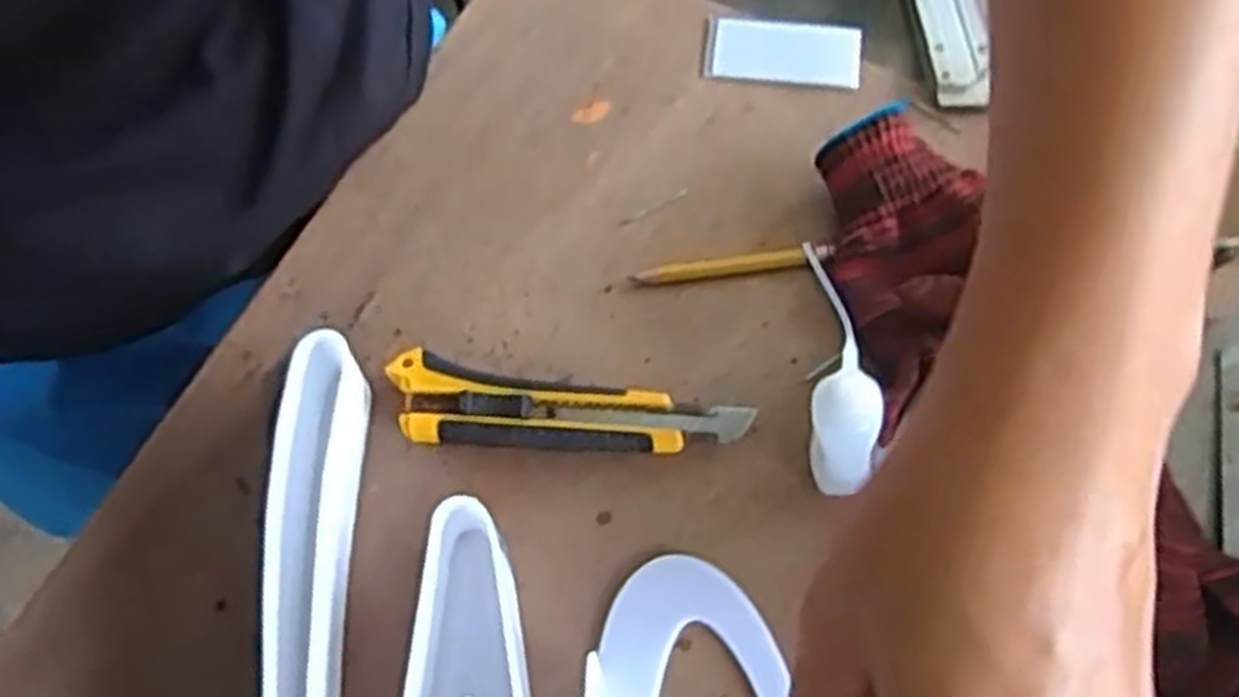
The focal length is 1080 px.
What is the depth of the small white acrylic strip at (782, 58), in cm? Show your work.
Opposite edges: (706, 46), (862, 59)
True size across the line of sight ≈ 8.4 cm
Size in pixels = sqrt((862 - 706)^2 + (59 - 46)^2) = 157 px
Distance = focal length * true size / size in pixels = 1080 * 8.4 / 157 = 57.8 cm
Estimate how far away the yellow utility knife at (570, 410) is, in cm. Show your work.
Opposite edges: (384, 365), (750, 431)
True size across the line of sight ≈ 17.1 cm
Size in pixels = sqrt((750 - 384)^2 + (431 - 365)^2) = 372 px
Distance = focal length * true size / size in pixels = 1080 * 17.1 / 372 = 49.6 cm
